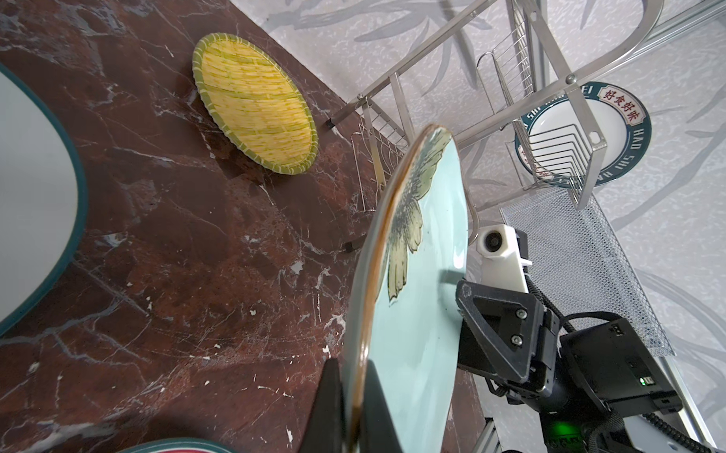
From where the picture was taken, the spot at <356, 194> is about 505 millimetres away.
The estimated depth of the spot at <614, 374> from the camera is 235 millimetres.
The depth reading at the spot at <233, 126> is 296 millimetres.
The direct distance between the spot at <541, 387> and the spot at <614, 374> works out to 85 millimetres.
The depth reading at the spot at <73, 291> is 168 millimetres.
